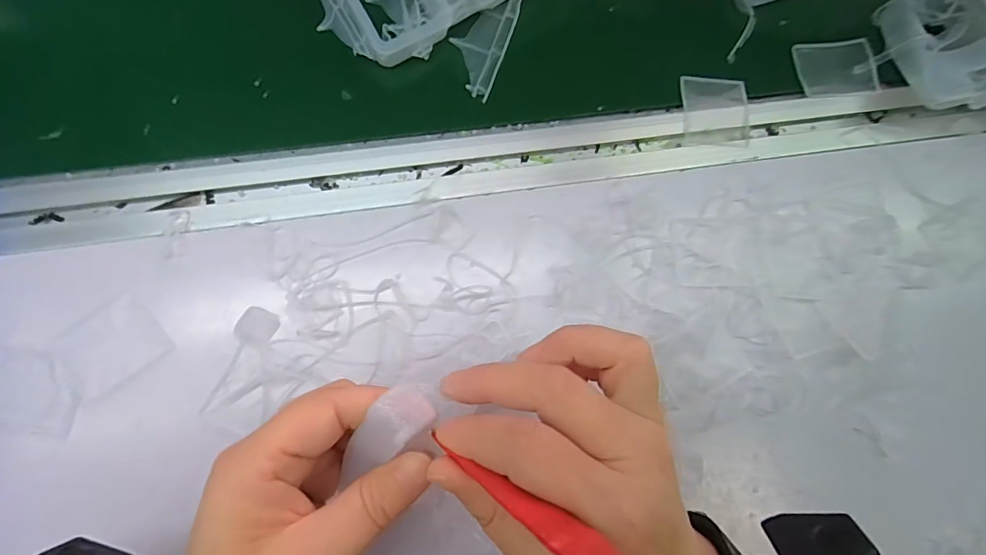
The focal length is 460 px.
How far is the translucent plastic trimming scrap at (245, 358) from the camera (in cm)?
25.6
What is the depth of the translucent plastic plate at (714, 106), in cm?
30.9
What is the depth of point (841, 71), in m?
0.32
